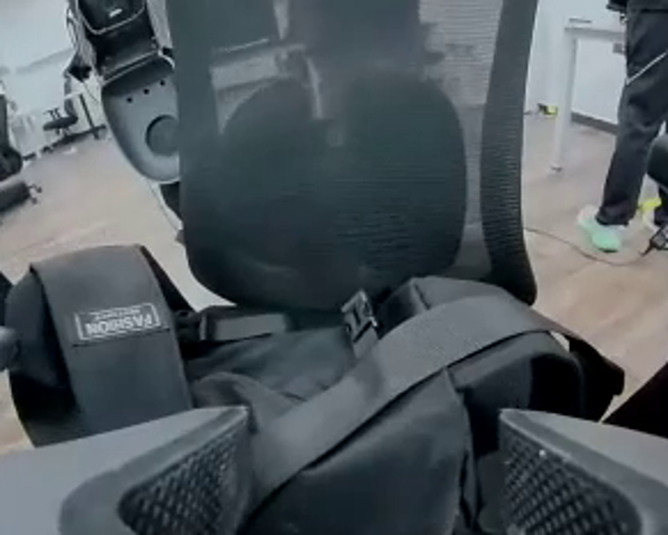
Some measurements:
What depth does the camera see the surface at (630, 171) at? No need to be exact.
Looks like 34 in.
So which is further, the surface at (666, 14) or the surface at (366, 28)?
The surface at (666, 14).
What's the z-distance of the surface at (393, 182) from the camera? No need to be exact.
Around 15 in.
